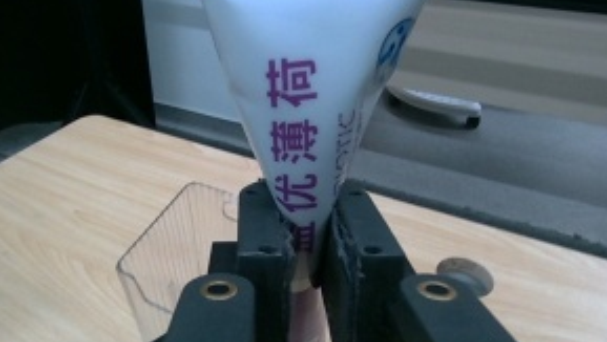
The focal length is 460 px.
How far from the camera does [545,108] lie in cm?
131.7

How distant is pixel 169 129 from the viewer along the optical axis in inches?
72.29

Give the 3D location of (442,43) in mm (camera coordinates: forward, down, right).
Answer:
(1338, -359, 385)

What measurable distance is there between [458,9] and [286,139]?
134.2cm

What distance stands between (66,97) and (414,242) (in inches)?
64.72

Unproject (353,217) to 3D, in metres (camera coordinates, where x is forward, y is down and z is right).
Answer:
(0.088, 0.009, 0.009)

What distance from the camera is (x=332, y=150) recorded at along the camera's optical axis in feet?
0.255

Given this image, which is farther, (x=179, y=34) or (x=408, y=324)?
(x=179, y=34)

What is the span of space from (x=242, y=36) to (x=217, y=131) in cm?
175.7

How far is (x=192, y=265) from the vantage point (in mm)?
344

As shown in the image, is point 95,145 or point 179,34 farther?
point 179,34

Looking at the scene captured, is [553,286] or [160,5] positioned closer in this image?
[553,286]

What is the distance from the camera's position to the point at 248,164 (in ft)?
1.853

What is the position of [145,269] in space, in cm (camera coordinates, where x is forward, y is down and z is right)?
(29.5, 6.6, -10.5)

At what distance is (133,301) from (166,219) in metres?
0.059

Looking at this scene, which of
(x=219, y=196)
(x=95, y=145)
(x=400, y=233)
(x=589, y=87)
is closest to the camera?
(x=219, y=196)

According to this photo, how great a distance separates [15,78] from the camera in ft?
4.905

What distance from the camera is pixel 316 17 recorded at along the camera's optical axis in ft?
0.214

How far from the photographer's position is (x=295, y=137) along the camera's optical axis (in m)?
0.075

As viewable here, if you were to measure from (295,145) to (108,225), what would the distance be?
1.427ft

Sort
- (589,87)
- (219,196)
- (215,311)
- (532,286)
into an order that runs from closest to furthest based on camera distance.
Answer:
(215,311) → (219,196) → (532,286) → (589,87)

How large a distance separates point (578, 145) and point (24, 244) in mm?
1922

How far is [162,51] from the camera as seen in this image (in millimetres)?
1711
